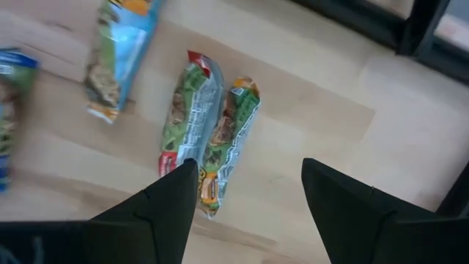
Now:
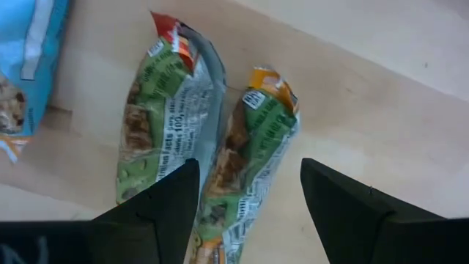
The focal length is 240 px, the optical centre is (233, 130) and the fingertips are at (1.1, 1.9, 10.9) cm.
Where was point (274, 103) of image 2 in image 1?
[248, 91]
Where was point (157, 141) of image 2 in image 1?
[187, 115]
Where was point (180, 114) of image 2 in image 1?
[199, 101]
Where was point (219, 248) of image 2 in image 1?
[214, 181]
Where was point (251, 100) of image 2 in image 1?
[237, 91]
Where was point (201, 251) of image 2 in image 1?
[204, 181]
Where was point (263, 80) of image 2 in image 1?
[242, 82]
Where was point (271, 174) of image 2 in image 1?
[246, 133]
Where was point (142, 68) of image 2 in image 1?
[184, 75]
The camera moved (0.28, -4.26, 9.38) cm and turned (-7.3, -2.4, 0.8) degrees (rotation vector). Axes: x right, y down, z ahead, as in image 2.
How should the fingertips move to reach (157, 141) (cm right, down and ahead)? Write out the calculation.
Match in image 1: (187, 115)
Lens distortion: small
Without the rotation = (187, 115) rotated by (7.3, 2.4, -0.8) degrees = (196, 85)
Disparity in y = 85 - 141 = -56 px
Pixels from centre = 85 - 130 = -45 px
Depth = (focal length * move down - pixels from centre * move ahead) / disparity = (240 * (-4.26) - (-45) * 9.38) / (-56) = (-1022.4 - (-422.1)) / (-56) = -600.3 / (-56) = 10.7 cm
Right of the camera = (x - centre x) * depth / focal length = (157 - 233) * 10.7 / 240 = -3.4 cm
Down from the camera = (y - centre y) * depth / focal length = (141 - 130) * 10.7 / 240 = 0.5 cm
Offset = (right, down, depth) - fingertips = (-3.4, 0.5, 10.7) - (1.1, 1.9, 10.9) = (-4.5, -1.4, -0.2) cm
Between the fingers? maybe
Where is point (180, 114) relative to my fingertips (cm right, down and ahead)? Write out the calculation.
Match in image 1: (199, 101)
Lens distortion: small
Without the rotation = (199, 101) rotated by (7.3, 2.4, -0.8) degrees = (208, 70)
Disparity in y = 70 - 114 = -44 px
Pixels from centre = 70 - 130 = -60 px
Depth = (focal length * move down - pixels from centre * move ahead) / disparity = (240 * (-4.26) - (-60) * 9.38) / (-44) = (-1022.4 - (-562.8)) / (-44) = -459.6 / (-44) = 10.4 cm
Right of the camera = (x - centre x) * depth / focal length = (180 - 233) * 10.4 / 240 = -2.3 cm
Down from the camera = (y - centre y) * depth / focal length = (114 - 130) * 10.4 / 240 = -0.7 cm
Offset = (right, down, depth) - fingertips = (-2.3, -0.7, 10.4) - (1.1, 1.9, 10.9) = (-3.4, -2.6, -0.5) cm
Between the fingers? no
